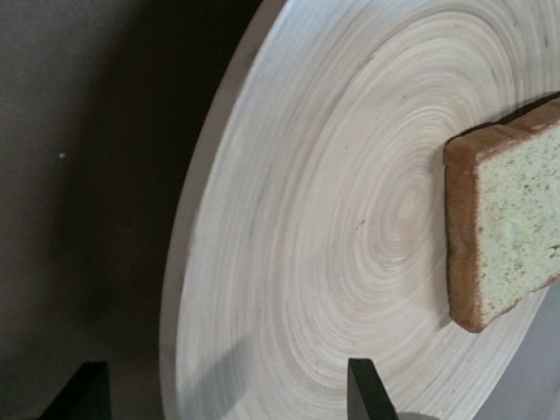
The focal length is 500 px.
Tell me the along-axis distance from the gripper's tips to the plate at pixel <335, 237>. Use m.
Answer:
0.044 m
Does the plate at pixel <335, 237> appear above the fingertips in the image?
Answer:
Yes
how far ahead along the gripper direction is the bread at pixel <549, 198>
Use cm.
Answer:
10.8 cm
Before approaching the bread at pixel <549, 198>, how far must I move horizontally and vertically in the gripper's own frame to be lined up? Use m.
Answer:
0.164 m right and 0.048 m up
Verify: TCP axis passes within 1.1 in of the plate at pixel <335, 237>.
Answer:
No
